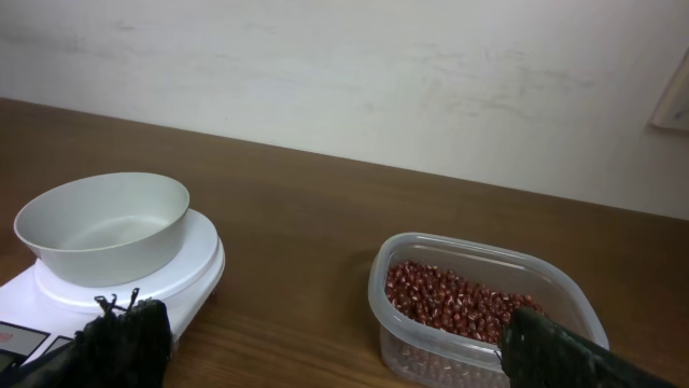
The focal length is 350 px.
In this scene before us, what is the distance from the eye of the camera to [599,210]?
563 millimetres

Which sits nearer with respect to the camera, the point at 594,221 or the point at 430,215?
the point at 430,215

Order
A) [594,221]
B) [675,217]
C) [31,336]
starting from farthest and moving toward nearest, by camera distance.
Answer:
[675,217], [594,221], [31,336]

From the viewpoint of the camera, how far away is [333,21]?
0.544m

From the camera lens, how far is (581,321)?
0.819 feet

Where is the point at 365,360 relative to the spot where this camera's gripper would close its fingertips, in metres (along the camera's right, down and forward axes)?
(0.020, 0.100, 0.186)

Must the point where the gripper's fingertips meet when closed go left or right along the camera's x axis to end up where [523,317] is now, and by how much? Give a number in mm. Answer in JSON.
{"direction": "right", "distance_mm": 46}

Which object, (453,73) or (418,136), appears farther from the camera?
(418,136)

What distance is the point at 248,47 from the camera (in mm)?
588

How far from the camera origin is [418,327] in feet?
0.744

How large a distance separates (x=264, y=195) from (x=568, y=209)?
18.79 inches

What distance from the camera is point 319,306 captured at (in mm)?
326

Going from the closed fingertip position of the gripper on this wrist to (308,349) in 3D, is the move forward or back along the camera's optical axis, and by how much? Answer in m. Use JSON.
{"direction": "forward", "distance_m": 0.189}

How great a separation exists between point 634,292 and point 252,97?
2.013 ft

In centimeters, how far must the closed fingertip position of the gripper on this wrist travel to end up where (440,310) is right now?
19.3

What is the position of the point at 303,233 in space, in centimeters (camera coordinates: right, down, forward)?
(-4.6, 4.9, 42.4)

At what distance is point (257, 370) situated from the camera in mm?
264

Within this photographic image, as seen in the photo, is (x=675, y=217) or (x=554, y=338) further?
(x=675, y=217)

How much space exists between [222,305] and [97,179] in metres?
0.164

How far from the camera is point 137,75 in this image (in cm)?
65.4

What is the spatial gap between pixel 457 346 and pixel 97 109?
0.796 metres

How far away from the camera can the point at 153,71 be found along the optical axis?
643mm

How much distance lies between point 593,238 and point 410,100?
0.334 m

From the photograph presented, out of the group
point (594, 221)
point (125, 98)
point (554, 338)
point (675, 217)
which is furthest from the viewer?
point (125, 98)

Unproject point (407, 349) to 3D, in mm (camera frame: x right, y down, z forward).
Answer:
(47, 112, 248)

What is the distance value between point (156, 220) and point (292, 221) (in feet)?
0.523

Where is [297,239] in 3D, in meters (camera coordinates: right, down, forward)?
(-0.052, 0.055, 0.412)
